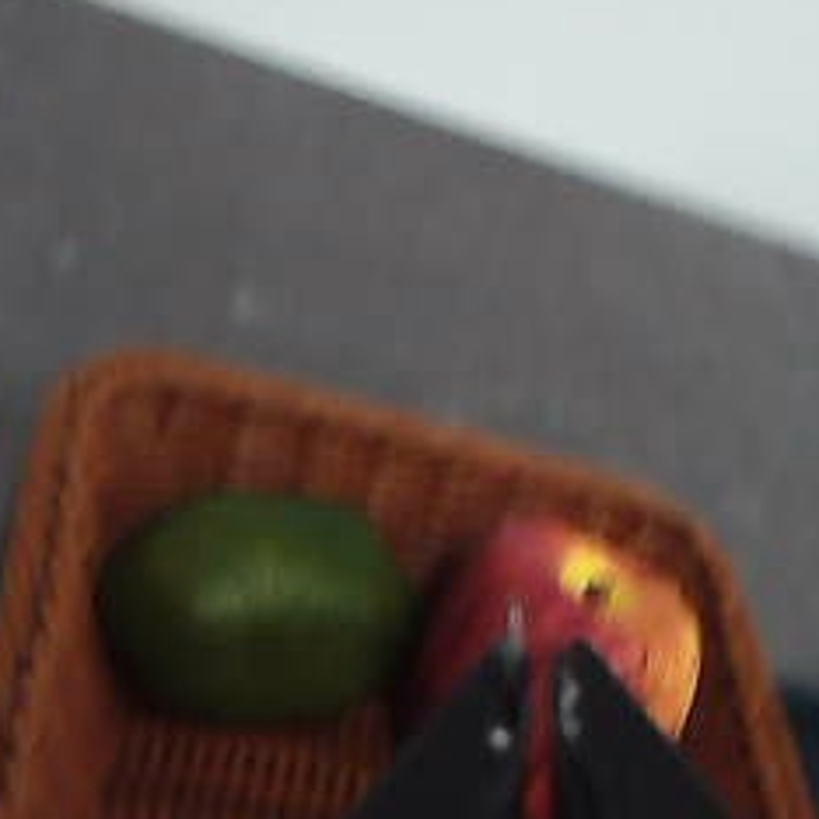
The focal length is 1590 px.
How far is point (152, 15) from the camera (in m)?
0.713
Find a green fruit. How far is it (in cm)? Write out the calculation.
Position in the image: (253, 610)
Edge pixels: (99, 607), (414, 607)
Span in pixels = 414 - 99 = 315 px
Real span ≈ 7.6 cm
Depth = focal length · real span / span in pixels = 1590 · 7.6 / 315 = 38.4 cm
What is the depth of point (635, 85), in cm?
75.7
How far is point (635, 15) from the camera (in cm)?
73.5
